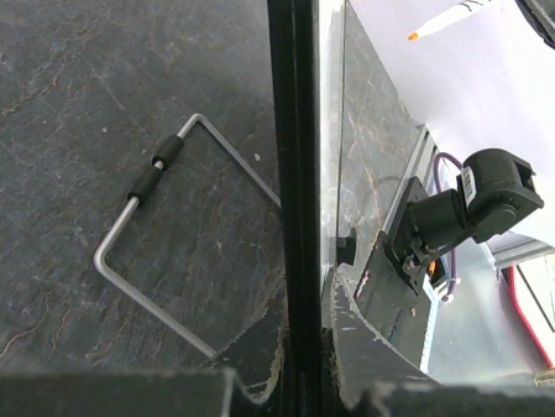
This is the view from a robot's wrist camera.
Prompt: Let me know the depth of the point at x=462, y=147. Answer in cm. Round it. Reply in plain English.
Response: From the lens, the point at x=462, y=147 is about 82 cm away.

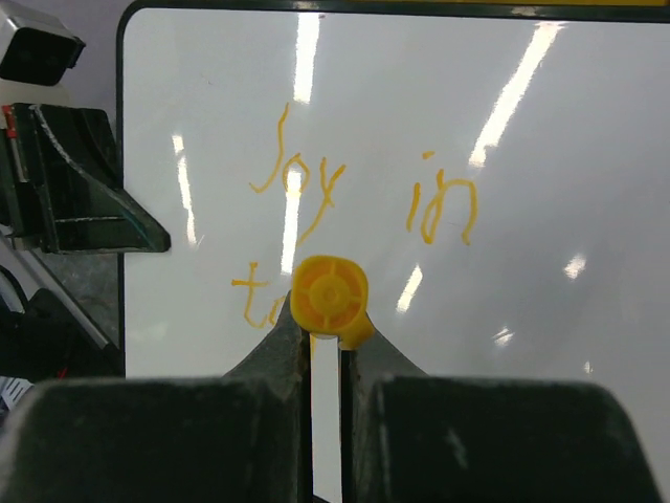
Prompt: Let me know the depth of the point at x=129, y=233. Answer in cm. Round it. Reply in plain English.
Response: From the lens, the point at x=129, y=233 is about 28 cm away.

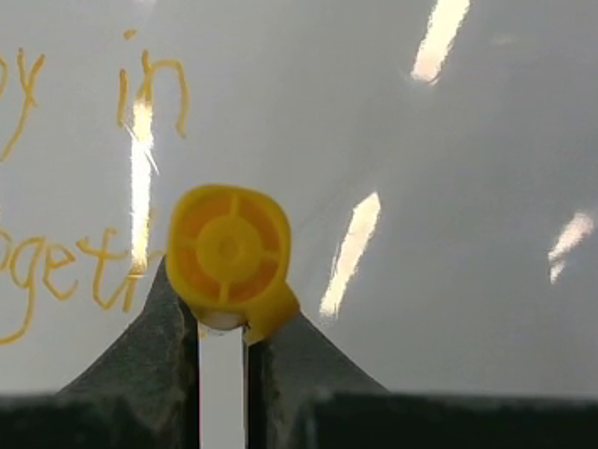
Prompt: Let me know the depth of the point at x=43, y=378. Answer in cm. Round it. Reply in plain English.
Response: From the lens, the point at x=43, y=378 is about 31 cm away.

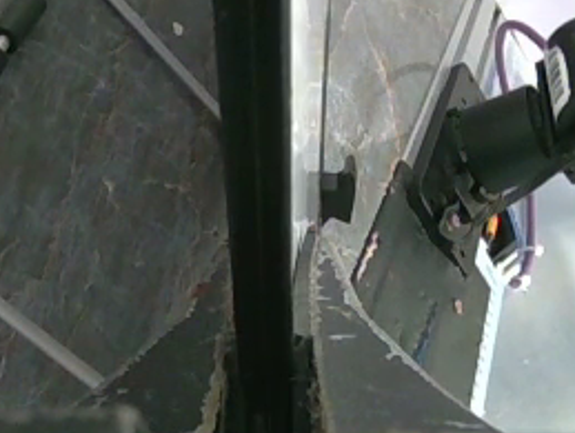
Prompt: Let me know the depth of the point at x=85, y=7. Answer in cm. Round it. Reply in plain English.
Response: From the lens, the point at x=85, y=7 is about 33 cm away.

